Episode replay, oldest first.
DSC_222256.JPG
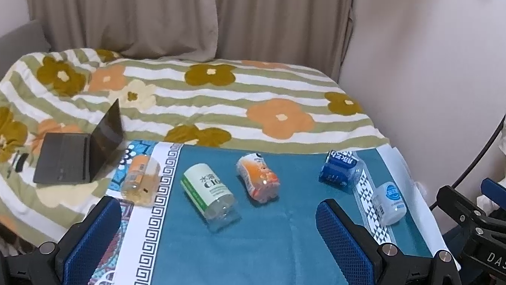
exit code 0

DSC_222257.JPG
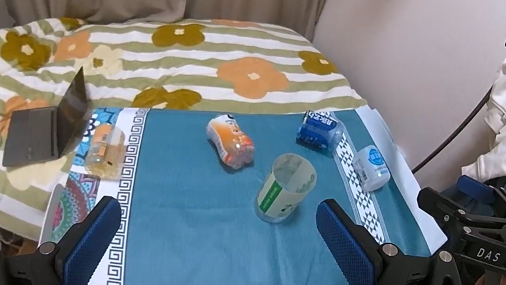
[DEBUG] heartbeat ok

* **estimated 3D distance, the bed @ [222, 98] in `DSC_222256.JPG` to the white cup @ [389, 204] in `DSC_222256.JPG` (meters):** 0.822
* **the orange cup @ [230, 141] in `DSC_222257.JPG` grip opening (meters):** 0.055
